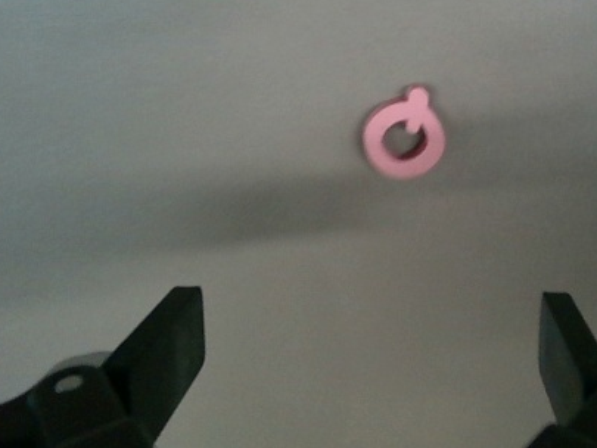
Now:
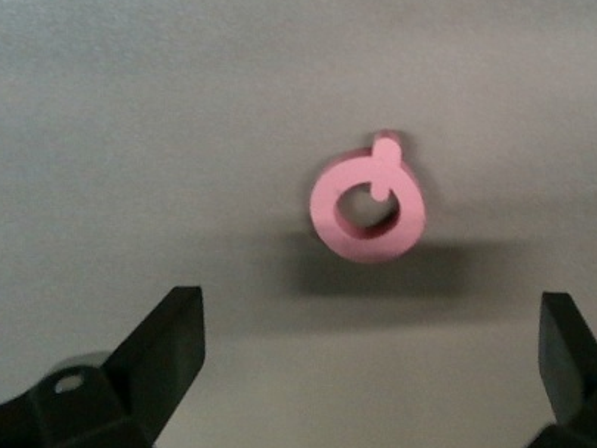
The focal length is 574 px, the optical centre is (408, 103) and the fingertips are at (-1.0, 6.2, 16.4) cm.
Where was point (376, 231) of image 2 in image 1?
[410, 155]
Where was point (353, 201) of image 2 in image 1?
[393, 134]
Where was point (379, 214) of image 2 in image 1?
[412, 143]
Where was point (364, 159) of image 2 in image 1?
[401, 104]
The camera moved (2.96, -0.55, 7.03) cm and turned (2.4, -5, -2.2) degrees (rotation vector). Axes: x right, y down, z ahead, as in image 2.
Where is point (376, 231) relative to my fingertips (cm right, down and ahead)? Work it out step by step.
In image 1: (410, 155)
Lens distortion: small
With the camera's turn undone = (410, 155) rotated by (-2.4, 5, 2.2) degrees = (458, 181)
Disparity in x = 458 − 376 = 82 px
Pixels from centre = 458 − 408 = 50 px
Depth = (focal length × move right − pixels from centre × move ahead) ÷ disparity = (574 × 2.96 − 50 × 7.03) ÷ 82 = (1699.04 − 351.5) ÷ 82 = 1347.54 ÷ 82 = 16.4 cm
Right of the camera = (x − centre x) × depth ÷ focal length = (376 − 408) × 16.4 ÷ 574 = -0.9 cm
Down from the camera = (y − centre y) × depth ÷ focal length = (231 − 103) × 16.4 ÷ 574 = 3.7 cm
From the fingertips = (right, down, depth) − fingertips = (-0.9, 3.7, 16.4) − (-1.0, 6.2, 16.4) = (0.1, -2.5, 0.0) cm
Would the fingertips close on that exact spot? no
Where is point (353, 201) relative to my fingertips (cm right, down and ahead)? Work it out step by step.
In image 1: (393, 134)
Lens distortion: small
With the camera's turn undone = (393, 134) rotated by (-2.4, 5, 2.2) degrees = (442, 159)
Disparity in x = 442 − 353 = 89 px
Pixels from centre = 442 − 408 = 34 px
Depth = (focal length × move right − pixels from centre × move ahead) ÷ disparity = (574 × 2.96 − 34 × 7.03) ÷ 89 = (1699.04 − 239.02) ÷ 89 = 1460.02 ÷ 89 = 16.4 cm
Right of the camera = (x − centre x) × depth ÷ focal length = (353 − 408) × 16.4 ÷ 574 = -1.6 cm
Down from the camera = (y − centre y) × depth ÷ focal length = (201 − 103) × 16.4 ÷ 574 = 2.8 cm
From the fingertips = (right, down, depth) − fingertips = (-1.6, 2.8, 16.4) − (-1.0, 6.2, 16.4) = (-0.6, -3.4, 0.0) cm
Would the fingertips close on that exact spot? no
